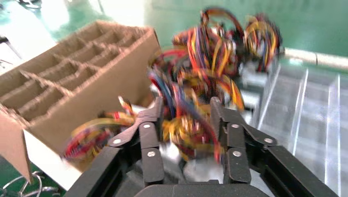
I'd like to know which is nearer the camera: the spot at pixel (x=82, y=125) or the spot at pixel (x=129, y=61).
The spot at pixel (x=82, y=125).

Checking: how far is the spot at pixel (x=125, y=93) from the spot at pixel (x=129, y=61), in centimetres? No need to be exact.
8 centimetres.

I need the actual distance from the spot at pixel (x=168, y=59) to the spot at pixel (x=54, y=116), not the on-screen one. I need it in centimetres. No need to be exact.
27 centimetres.

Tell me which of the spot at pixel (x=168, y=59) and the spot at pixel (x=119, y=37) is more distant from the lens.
The spot at pixel (x=119, y=37).

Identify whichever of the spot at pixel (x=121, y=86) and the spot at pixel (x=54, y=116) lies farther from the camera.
The spot at pixel (x=121, y=86).

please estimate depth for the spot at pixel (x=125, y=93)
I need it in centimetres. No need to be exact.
47 centimetres.

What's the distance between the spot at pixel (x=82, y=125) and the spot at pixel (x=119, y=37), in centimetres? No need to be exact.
34 centimetres.

